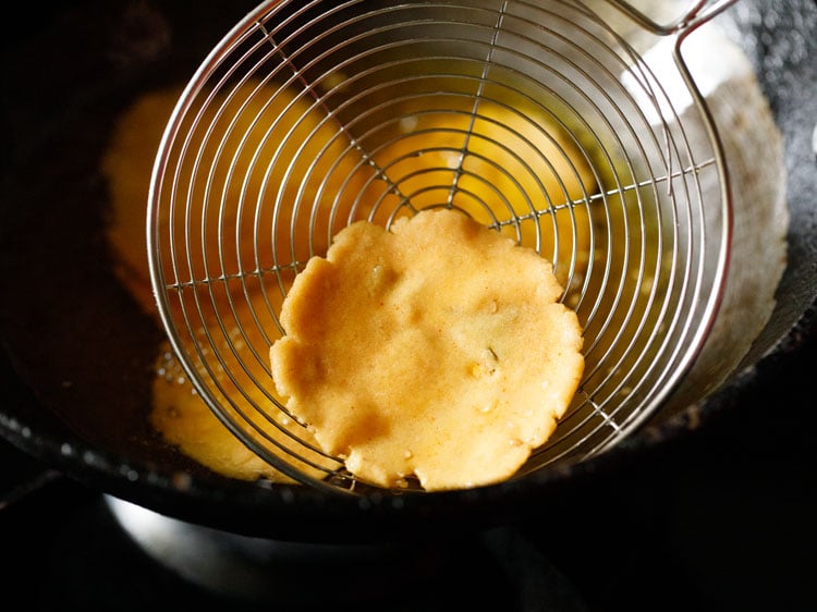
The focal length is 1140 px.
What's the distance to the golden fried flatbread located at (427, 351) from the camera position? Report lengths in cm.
~29.7 cm.

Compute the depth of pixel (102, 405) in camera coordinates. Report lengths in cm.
~30.0 cm.

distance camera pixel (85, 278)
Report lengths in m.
~0.322 m.

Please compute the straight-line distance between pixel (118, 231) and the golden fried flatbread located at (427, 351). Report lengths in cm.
~9.9 cm.

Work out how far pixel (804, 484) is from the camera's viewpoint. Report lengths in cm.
~32.9 cm.

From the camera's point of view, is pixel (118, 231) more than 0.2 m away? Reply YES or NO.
YES.

